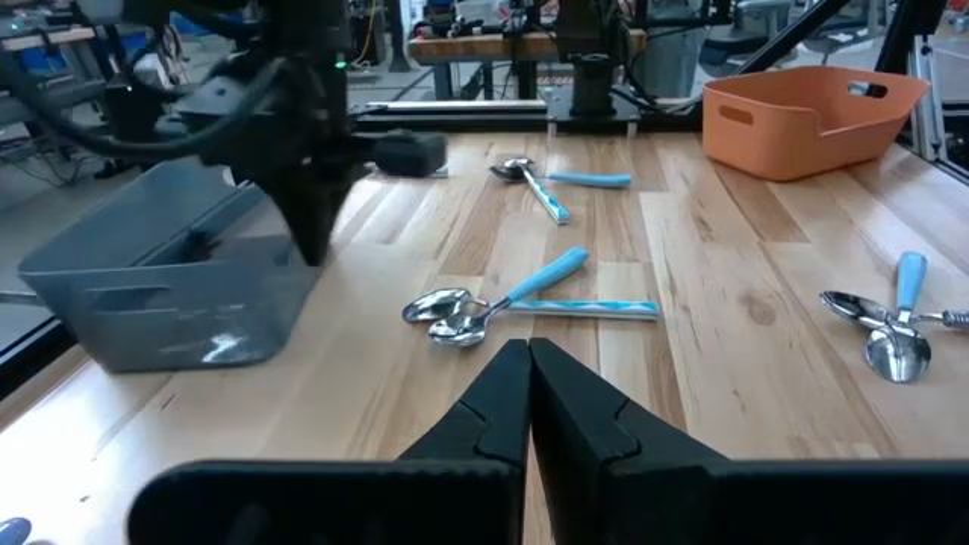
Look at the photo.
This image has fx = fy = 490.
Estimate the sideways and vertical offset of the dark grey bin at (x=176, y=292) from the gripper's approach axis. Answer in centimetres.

18.4 cm to the left / 4.6 cm down

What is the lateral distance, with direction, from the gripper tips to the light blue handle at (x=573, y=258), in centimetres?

5.6 cm to the right

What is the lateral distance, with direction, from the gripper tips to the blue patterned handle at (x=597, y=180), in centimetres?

10.4 cm to the right

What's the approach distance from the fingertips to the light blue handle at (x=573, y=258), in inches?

10.6 in

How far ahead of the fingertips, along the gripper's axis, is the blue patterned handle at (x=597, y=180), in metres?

0.427 m

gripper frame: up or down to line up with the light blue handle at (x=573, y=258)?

down

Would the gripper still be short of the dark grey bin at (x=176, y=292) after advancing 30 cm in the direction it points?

no

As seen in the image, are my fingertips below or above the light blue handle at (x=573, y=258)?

below

